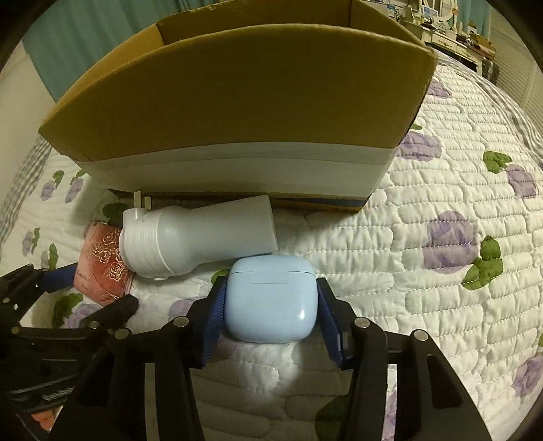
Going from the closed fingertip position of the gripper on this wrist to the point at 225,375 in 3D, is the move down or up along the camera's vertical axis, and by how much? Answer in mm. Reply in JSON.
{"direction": "down", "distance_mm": 43}

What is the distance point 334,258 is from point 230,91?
0.100 meters

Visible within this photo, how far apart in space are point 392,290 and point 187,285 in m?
0.120

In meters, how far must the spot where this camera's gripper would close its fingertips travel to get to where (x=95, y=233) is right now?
0.161

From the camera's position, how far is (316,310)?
9.6cm

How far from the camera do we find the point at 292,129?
0.068 meters

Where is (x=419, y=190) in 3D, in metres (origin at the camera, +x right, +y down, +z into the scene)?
(0.102, -0.026, 0.116)

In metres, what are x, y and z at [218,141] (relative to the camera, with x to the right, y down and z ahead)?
(-0.021, -0.035, 0.077)

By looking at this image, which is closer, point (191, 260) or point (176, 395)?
point (176, 395)

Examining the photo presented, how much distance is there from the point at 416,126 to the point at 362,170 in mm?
129

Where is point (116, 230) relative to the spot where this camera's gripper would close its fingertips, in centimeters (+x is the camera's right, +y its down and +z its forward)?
(-13.1, -3.4, 1.1)

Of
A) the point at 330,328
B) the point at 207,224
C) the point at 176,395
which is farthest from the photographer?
the point at 207,224

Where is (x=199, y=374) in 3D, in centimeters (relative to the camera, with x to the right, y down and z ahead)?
(-4.1, 8.4, 9.3)

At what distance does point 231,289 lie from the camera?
10.1 centimetres

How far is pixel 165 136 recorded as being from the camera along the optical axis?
7.5 centimetres

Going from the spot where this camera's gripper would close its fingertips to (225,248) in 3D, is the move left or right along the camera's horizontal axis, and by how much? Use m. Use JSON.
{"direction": "left", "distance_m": 0.025}

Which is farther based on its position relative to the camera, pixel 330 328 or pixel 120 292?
pixel 120 292

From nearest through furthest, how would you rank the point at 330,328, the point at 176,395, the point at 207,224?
the point at 176,395 → the point at 330,328 → the point at 207,224

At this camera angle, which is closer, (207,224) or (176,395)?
(176,395)

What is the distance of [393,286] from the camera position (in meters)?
0.099

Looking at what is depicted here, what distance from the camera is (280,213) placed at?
13.3cm

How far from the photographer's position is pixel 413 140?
13.5 centimetres

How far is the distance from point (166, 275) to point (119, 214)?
0.088 metres

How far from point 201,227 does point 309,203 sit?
63 millimetres

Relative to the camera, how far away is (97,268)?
0.401 ft

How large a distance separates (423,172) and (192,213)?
159mm

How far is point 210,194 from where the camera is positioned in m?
0.118
